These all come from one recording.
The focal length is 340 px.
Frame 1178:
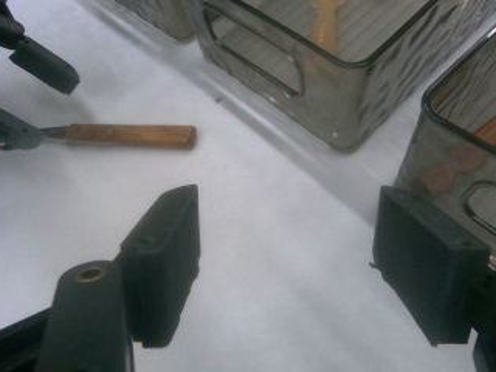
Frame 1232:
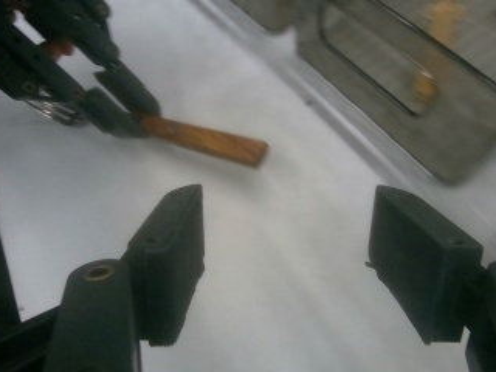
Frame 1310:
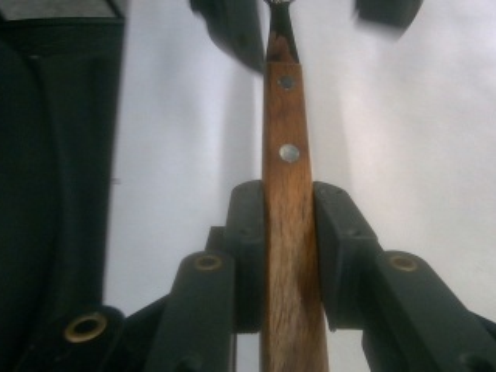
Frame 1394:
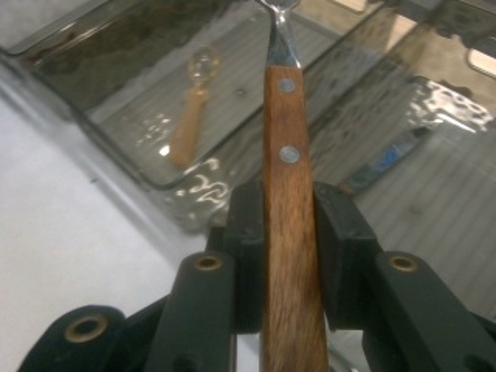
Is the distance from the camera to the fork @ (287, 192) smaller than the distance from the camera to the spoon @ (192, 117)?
Yes.
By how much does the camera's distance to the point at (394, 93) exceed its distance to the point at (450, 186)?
1.9 inches.
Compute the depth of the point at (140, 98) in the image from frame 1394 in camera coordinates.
12.7 inches.
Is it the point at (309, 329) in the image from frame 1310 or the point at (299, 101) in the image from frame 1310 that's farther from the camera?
The point at (299, 101) in the image from frame 1310.
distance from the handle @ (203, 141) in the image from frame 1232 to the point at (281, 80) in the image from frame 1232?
3.3 inches.
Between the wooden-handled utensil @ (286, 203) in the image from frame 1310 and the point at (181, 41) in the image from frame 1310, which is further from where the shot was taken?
The point at (181, 41) in the image from frame 1310.
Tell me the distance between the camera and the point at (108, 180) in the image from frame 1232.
9.0 inches.
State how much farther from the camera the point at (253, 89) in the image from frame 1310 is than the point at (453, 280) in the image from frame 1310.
1.0 inches.
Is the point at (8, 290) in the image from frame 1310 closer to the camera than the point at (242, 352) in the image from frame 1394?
Yes.
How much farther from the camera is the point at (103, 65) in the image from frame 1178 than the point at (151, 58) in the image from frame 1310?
4.6 inches.
